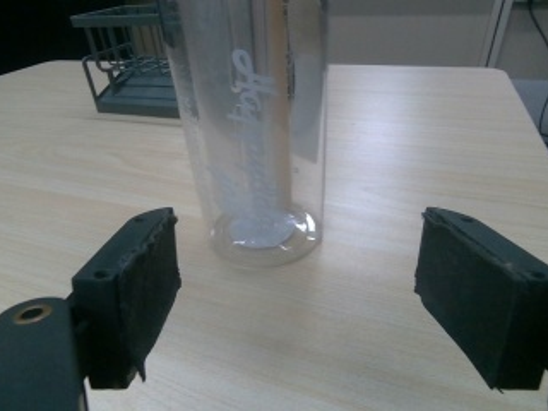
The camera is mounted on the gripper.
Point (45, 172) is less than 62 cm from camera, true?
Yes.

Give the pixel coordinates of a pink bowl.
Can't see any pink bowl.

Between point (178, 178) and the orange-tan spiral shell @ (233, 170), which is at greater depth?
Can't see any orange-tan spiral shell.

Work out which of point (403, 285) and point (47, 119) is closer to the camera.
point (403, 285)

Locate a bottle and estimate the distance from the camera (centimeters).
(261, 129), 17.1 cm

